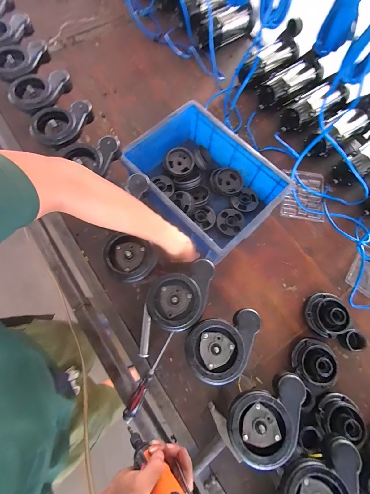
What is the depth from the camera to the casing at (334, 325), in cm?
60.9
